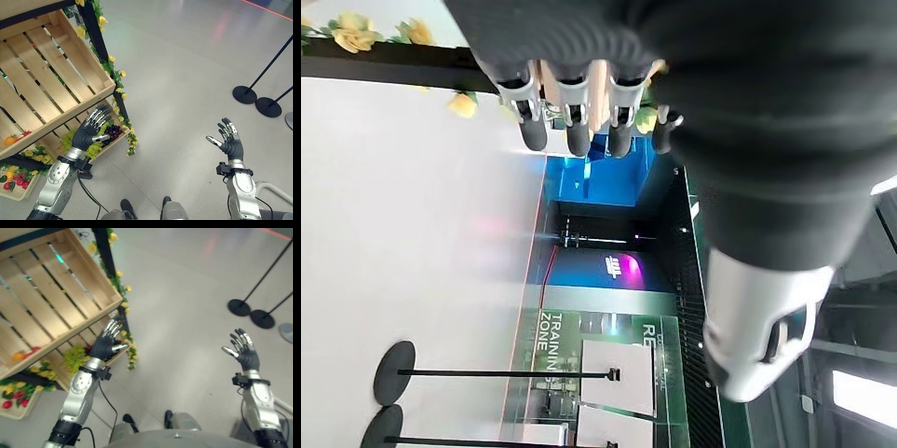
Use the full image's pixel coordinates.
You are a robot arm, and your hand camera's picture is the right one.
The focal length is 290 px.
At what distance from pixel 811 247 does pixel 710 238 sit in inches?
0.97

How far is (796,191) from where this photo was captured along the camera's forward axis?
0.062 metres

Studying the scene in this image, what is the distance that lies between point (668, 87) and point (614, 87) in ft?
0.255

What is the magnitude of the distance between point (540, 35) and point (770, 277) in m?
0.087

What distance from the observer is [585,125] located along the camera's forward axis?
0.533 feet

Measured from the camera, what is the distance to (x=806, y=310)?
11.3 cm

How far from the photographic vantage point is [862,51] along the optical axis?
44 millimetres

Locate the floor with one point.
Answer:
(413, 242)

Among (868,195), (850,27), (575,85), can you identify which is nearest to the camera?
(850,27)

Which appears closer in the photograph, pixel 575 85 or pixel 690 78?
pixel 690 78

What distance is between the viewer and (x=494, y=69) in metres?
0.089

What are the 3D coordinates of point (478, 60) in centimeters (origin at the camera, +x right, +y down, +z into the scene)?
(-3.8, -5.4, 8.8)

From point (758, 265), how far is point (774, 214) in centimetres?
2.0

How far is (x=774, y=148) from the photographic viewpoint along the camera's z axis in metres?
0.058

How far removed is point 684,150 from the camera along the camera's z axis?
7.1cm

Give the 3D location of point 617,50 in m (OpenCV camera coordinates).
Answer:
(0.003, -0.045, 0.070)

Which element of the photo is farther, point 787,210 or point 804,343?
point 804,343

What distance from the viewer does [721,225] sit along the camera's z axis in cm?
8.0
